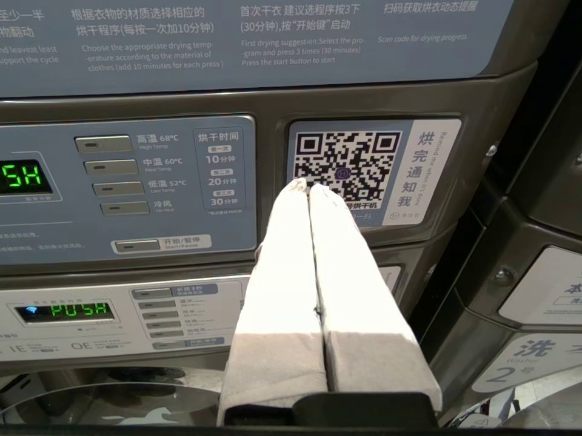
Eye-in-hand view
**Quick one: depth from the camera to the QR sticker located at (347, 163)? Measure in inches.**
approximately 9.4 in

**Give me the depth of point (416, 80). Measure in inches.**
approximately 8.1 in

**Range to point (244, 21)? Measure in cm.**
approximately 16.9 cm

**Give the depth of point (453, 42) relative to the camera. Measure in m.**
approximately 0.193 m

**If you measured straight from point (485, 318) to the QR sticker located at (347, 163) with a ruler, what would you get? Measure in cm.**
approximately 28.0 cm

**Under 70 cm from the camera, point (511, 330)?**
yes

